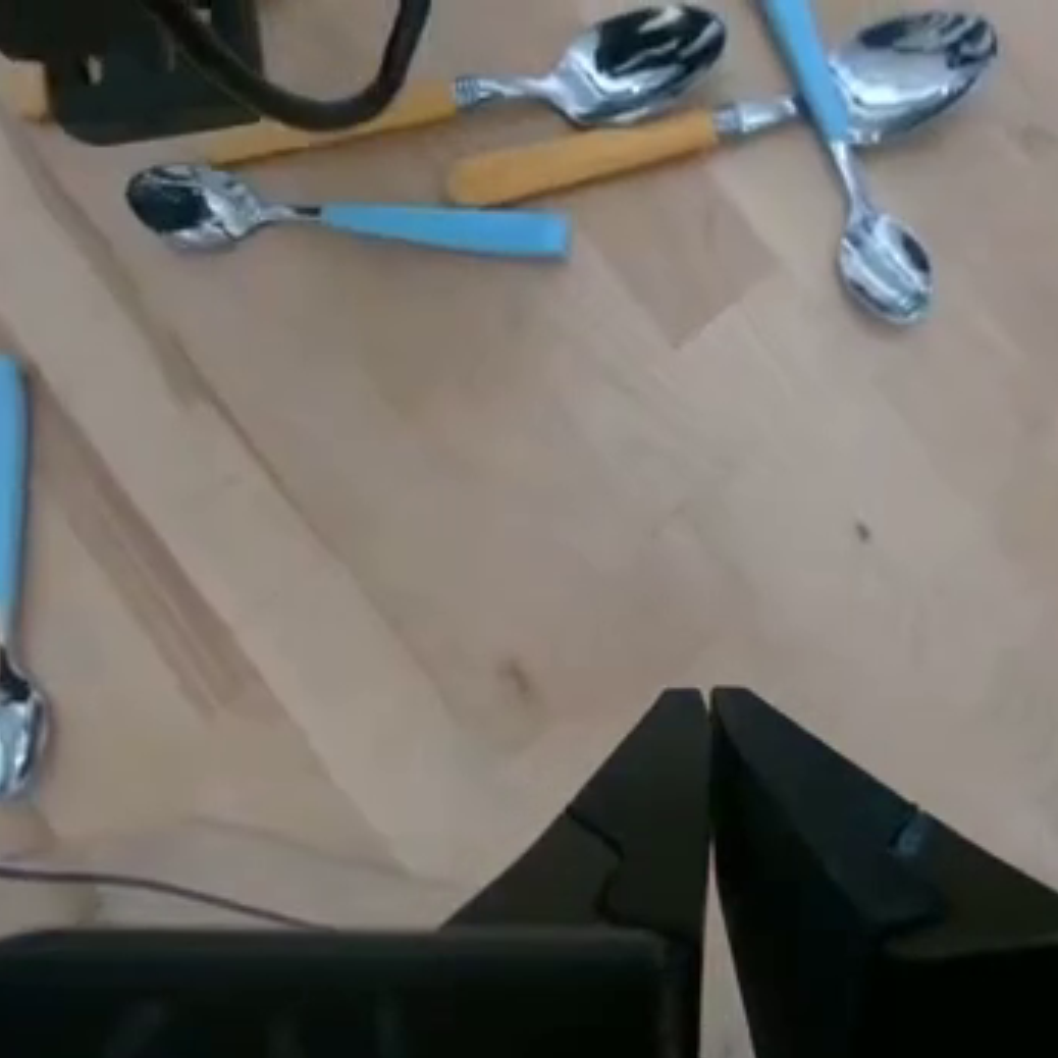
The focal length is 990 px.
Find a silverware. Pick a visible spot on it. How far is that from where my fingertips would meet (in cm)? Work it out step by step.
Where the fingertips would meet: pixel (702, 726), depth ≈ 10.9 cm
Silverware: pixel (7, 713), depth ≈ 34.3 cm
Forward = object depth − fingertip depth = 34.3 − 10.9 = 23.4 cm
Right of the fingertips ≈ -22.0 cm
Down from the fingertips ≈ 3.6 cm
Total distance = √(forward² + right² + down²) = √(23.4² + (-22.0)² + 3.6²) = 32.3 cm
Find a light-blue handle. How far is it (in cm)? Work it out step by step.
Position in the image: (524, 233)
Opposite edges: (327, 224), (569, 236)
Apparent span = √((569 − 327)² + (236 − 224)²) = 242 px
Actual span ≈ 8.8 cm
Distance = focal length × actual span / apparent span = 990 × 8.8 / 242 = 36.0 cm
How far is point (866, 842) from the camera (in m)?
0.069
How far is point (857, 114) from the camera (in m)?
0.337
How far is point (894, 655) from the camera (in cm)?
34.3
